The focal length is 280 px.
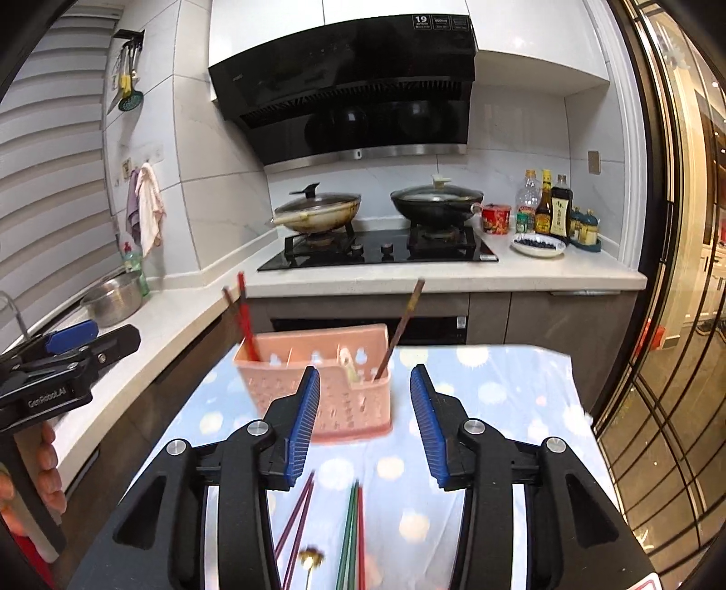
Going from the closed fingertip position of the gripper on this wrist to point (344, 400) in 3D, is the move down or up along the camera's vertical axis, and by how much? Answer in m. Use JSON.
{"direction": "down", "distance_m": 0.077}

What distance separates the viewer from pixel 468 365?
46.5cm

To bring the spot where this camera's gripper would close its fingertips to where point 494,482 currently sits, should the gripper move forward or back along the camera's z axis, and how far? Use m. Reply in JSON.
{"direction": "back", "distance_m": 0.076}

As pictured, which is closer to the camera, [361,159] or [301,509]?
[301,509]

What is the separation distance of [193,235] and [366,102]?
0.767m

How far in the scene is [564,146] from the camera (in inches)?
35.02

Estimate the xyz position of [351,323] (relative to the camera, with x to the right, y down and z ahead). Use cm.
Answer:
(-3.8, 5.2, 80.2)

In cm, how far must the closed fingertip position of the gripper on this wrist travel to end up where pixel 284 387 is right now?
21.7

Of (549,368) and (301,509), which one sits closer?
(301,509)

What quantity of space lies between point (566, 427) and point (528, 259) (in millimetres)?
581

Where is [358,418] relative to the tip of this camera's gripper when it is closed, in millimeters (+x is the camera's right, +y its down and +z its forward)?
(-10, 109, 213)

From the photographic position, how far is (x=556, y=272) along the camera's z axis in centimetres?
64.6

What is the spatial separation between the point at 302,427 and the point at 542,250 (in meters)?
0.870

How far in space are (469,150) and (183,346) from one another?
1.239 metres

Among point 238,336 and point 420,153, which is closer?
point 238,336

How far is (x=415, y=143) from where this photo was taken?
977mm

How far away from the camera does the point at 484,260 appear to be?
74.8cm

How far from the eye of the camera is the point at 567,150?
2.930 ft

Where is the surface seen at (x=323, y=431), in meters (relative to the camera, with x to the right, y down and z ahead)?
(-0.055, 0.169, 0.350)

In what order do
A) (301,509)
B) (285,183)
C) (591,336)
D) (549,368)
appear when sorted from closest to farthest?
1. (301,509)
2. (549,368)
3. (591,336)
4. (285,183)

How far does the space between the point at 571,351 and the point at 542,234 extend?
471 mm

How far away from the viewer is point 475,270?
27.78 inches

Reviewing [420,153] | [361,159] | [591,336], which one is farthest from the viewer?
[361,159]

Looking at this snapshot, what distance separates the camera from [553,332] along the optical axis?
2.320ft

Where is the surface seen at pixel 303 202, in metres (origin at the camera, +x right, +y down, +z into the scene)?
(-0.212, -0.353, 0.907)

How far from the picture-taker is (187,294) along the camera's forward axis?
30.76 inches

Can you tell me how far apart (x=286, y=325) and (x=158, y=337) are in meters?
0.396
